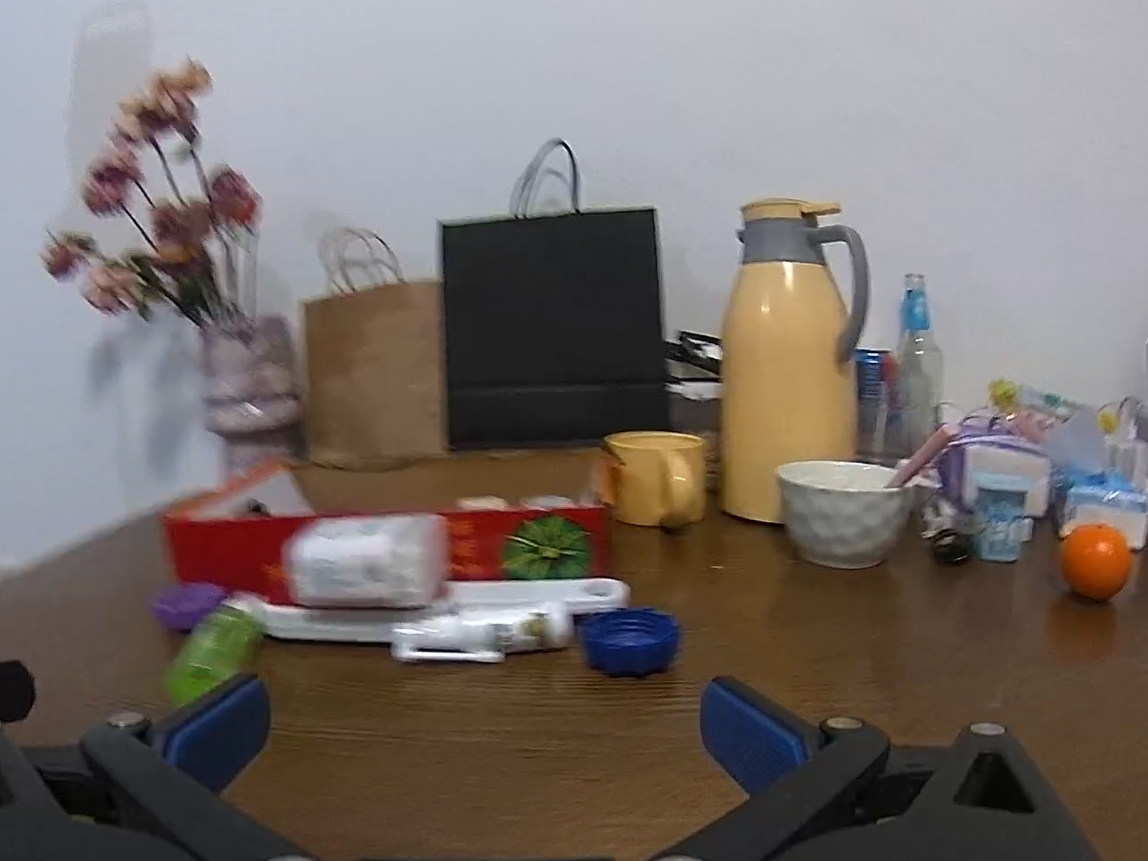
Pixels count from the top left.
Q1. Nudge the purple cap located at <188, 603> a little leftward in the picture: are the yellow mug and the purple cap located at <188, 603> then further apart or closer together?
A1. Further apart.

Q2. If the two were slid sideways, each keeping its distance from the camera, until they overlapped in the picture, which of the blue cap located at <629, 641> or the yellow mug would be partly hidden?
A2. The yellow mug.

Q3. Which direction word would mislead someone about where the purple cap located at <188, 603> is relative to the blue cap located at <629, 641>, right or left?
A3. Right.

Q4. Is the red open box located at <219, 545> less or more of a hazard to an arm working on the right side of the view than to one on the left?
A4. Less.

Q5. If a function returns true when its first argument is farther from the camera, does `check(the green bottle located at <215, 652>, the yellow mug)` return true?
A5. No.

